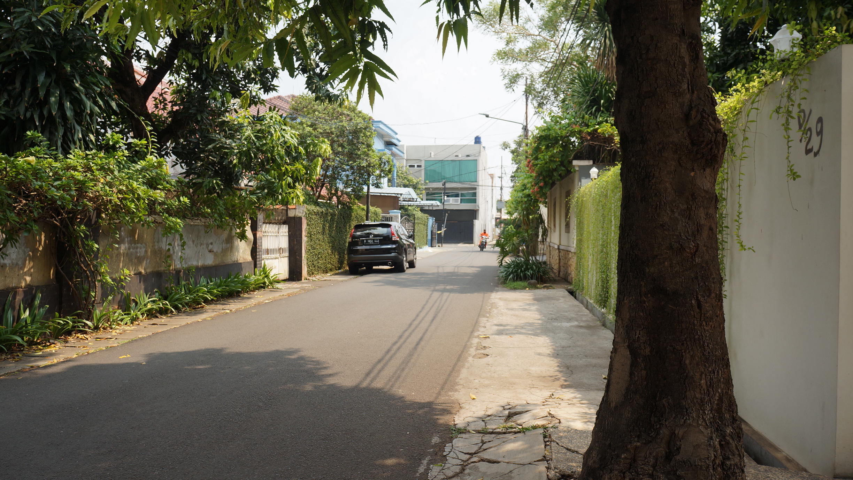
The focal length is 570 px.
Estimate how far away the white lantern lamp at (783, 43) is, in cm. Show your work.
Endpoints: (799, 33), (777, 57)
Real span ~ 25.1 cm
Span in pixels = sqrt((799 - 777)**2 + (57 - 33)**2) = 33 px
Distance = focal length * real span / span in pixels = 570 * 25.1 / 33 = 433.5 cm
